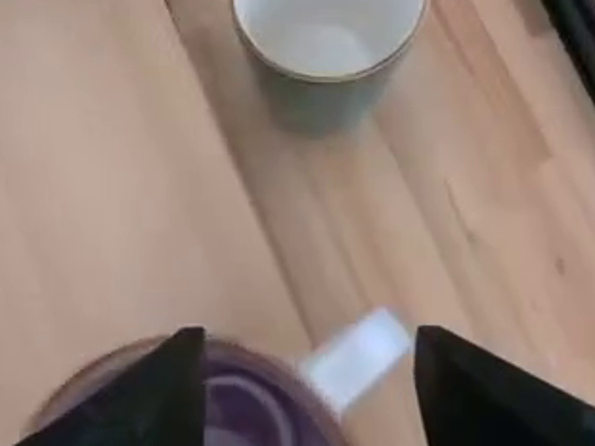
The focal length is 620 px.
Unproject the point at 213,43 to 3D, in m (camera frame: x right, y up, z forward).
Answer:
(-0.057, 0.121, 0.415)

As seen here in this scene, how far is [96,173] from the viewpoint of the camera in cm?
25.1

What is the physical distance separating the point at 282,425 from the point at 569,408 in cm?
8.3

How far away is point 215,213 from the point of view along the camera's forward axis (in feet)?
0.82

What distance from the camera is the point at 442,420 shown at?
93 millimetres

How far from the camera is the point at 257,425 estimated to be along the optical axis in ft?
0.47

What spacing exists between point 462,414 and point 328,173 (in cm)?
32.2

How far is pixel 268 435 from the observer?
0.14 metres

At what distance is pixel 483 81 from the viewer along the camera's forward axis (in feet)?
1.36

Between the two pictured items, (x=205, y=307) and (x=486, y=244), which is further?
(x=486, y=244)

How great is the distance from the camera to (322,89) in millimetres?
303

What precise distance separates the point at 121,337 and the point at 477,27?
31.3 centimetres

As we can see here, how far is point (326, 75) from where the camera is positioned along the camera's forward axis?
292mm

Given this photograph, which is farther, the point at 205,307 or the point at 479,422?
the point at 205,307

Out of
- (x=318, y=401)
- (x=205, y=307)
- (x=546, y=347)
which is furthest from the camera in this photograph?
(x=546, y=347)

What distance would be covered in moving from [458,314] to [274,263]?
0.19 metres

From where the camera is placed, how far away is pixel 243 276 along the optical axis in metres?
0.25

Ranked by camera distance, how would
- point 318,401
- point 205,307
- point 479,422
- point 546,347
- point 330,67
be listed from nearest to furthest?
point 479,422, point 318,401, point 205,307, point 330,67, point 546,347

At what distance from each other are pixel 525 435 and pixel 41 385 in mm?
215

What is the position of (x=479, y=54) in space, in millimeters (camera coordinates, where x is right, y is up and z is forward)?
(119, 110, 417)

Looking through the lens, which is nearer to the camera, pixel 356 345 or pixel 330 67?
pixel 356 345

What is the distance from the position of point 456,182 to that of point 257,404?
0.29 metres

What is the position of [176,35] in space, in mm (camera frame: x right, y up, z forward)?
(-51, 79, 260)
